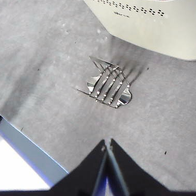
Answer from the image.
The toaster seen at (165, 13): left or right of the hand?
Right for the toaster seen at (165, 13).
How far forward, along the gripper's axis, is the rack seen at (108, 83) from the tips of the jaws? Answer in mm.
Around 360 mm forward.
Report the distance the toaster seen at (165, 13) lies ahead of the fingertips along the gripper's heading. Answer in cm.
It's 21.9 cm.
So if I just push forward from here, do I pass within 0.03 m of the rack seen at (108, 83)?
no
